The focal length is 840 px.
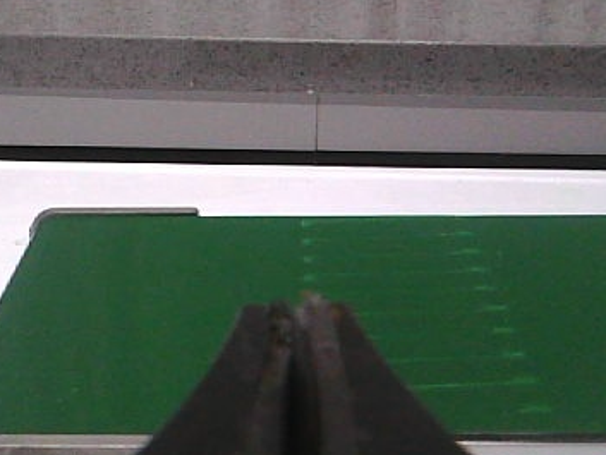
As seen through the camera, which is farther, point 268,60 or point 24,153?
point 24,153

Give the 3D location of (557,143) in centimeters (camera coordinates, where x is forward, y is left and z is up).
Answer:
(62.3, -18.8, 6.2)

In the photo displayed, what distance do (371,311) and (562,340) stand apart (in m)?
0.07

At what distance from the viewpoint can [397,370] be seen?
0.31 meters

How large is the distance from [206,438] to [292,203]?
1.591ft

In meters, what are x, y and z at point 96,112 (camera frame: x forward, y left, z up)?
(0.609, 0.151, 0.084)

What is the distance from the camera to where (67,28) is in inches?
22.79

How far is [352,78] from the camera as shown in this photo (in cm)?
58.2

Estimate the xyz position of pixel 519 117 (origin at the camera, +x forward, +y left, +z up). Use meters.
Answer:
(0.611, -0.157, 0.080)

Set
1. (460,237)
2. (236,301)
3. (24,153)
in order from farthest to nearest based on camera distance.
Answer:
(24,153)
(460,237)
(236,301)

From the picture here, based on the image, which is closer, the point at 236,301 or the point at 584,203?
the point at 236,301

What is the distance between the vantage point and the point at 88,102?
0.60 m

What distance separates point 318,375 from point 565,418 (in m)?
0.21

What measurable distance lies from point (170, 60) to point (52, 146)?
0.395 feet

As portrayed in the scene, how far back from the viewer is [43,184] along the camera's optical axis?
1.917 feet

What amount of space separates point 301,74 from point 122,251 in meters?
0.24

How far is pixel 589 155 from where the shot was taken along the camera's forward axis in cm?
62.9

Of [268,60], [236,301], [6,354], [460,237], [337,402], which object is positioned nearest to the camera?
[337,402]

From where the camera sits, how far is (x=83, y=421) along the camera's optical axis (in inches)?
11.19

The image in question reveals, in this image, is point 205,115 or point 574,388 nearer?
point 574,388

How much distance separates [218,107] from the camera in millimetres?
606

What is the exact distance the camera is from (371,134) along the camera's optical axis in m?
0.62

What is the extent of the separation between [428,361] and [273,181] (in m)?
0.30
